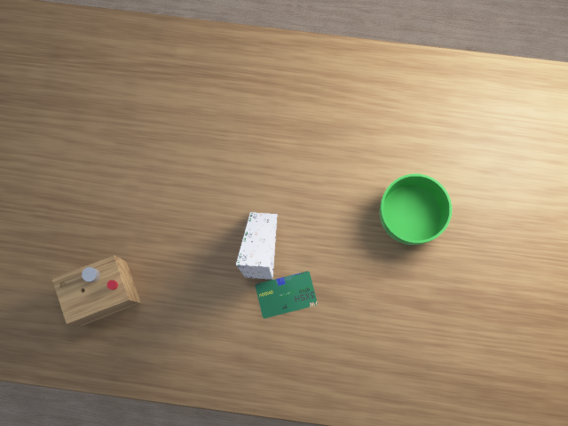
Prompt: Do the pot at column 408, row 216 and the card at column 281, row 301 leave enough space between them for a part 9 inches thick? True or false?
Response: false

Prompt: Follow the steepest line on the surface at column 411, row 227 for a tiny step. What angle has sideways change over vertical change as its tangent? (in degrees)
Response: 90 degrees

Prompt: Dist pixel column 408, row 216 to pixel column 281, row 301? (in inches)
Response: 9 inches

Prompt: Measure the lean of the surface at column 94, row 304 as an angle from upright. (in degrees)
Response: 90 degrees

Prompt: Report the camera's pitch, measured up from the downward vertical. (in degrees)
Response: 11 degrees

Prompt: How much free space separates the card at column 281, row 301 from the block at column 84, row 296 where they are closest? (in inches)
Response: 7 inches

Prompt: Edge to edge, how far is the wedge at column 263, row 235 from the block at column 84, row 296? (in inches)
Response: 6 inches

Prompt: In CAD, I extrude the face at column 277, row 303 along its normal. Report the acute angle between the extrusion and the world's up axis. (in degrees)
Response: 0 degrees

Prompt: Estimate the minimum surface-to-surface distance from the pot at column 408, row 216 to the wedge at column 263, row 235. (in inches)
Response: 6 inches

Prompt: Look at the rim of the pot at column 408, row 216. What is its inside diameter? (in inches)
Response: 4 inches

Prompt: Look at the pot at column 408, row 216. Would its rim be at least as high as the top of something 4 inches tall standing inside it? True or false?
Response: false

